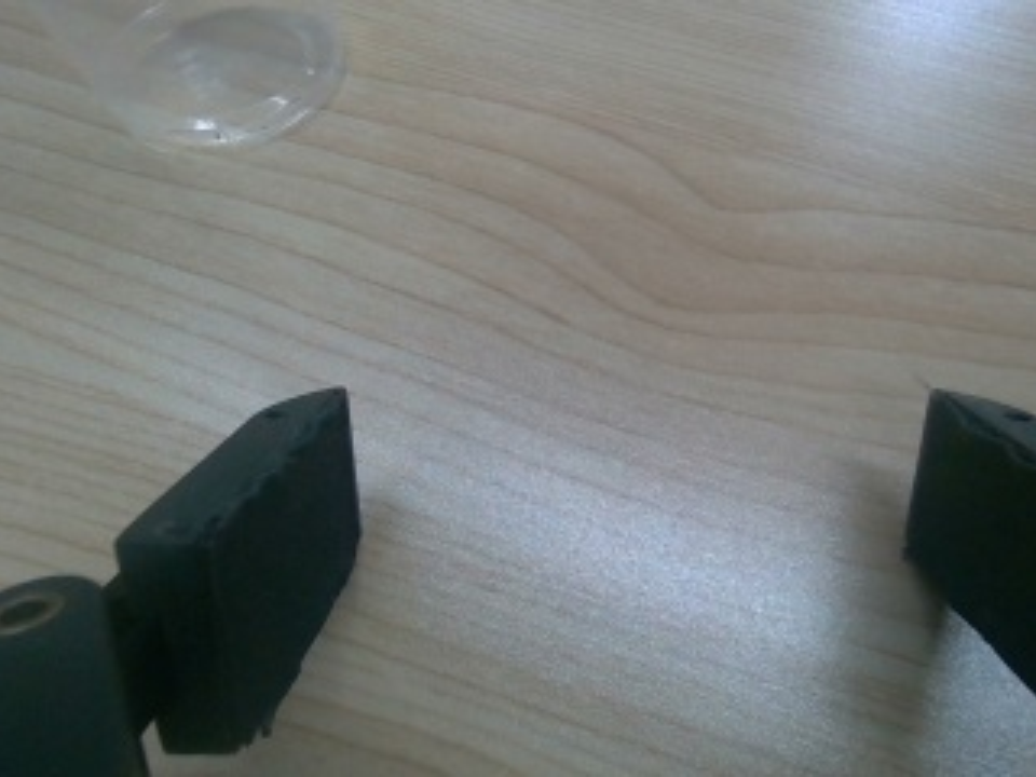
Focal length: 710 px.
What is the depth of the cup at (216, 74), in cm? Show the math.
True size: about 5.5 cm
Edges: (82, 74), (341, 74)
Size in pixels = 341 - 82 = 259 px
Depth = focal length * true size / size in pixels = 710 * 5.5 / 259 = 15.1 cm
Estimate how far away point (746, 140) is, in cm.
14.2
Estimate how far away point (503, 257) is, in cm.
12.8
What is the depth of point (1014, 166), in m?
0.14
